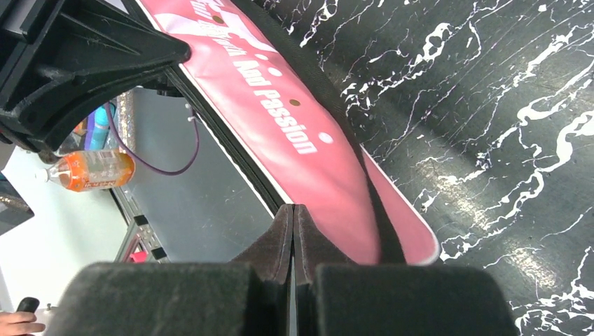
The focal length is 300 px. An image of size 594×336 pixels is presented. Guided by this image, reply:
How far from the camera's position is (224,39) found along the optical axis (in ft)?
0.860

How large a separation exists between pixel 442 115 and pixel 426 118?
0.057 feet

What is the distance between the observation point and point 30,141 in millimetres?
193

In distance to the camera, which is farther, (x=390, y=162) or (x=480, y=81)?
(x=390, y=162)

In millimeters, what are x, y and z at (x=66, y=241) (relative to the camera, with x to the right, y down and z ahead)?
(-1604, 491, 2075)

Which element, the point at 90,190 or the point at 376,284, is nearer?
the point at 376,284

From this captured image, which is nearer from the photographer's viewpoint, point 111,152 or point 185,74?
point 185,74

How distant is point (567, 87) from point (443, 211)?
0.565 ft

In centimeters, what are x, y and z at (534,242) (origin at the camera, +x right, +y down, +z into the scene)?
(24.9, 7.5, 31.5)

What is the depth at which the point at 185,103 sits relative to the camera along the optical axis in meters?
0.642

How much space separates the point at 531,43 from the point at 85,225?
8.691 feet

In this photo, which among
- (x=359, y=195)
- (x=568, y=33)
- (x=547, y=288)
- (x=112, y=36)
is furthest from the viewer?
(x=547, y=288)

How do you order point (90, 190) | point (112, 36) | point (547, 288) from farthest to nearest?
1. point (90, 190)
2. point (547, 288)
3. point (112, 36)

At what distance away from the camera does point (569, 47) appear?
283 mm

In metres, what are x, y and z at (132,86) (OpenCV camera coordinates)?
(-0.124, -0.063, 0.225)

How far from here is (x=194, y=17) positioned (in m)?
0.272

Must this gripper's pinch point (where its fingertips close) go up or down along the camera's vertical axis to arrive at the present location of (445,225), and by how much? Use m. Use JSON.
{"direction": "down", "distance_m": 0.046}

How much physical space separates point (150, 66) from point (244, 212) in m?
0.388

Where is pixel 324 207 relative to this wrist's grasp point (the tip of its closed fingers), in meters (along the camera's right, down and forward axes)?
(0.017, 0.001, 0.022)

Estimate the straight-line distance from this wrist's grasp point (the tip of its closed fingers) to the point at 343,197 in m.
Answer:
0.041

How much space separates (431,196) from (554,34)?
0.200m

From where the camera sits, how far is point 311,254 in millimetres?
84

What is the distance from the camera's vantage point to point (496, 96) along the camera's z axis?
0.321m

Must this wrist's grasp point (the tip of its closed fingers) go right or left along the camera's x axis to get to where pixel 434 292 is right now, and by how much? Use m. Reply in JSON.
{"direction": "right", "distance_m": 0.016}

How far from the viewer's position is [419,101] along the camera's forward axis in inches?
14.48

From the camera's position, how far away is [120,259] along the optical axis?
34.79 inches

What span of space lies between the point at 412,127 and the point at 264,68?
0.215m
